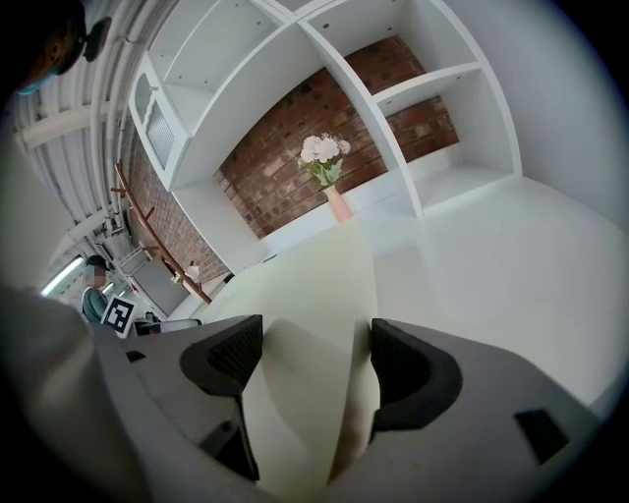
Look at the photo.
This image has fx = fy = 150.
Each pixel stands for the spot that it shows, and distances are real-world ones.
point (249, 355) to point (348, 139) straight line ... 64.1 cm
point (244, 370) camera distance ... 6.2 cm
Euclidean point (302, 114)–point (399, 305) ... 67.9 cm
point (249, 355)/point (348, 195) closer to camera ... point (249, 355)
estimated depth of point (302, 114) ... 46.3 cm
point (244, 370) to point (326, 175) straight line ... 48.4 cm
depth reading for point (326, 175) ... 43.9 cm
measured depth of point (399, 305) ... 17.6 cm
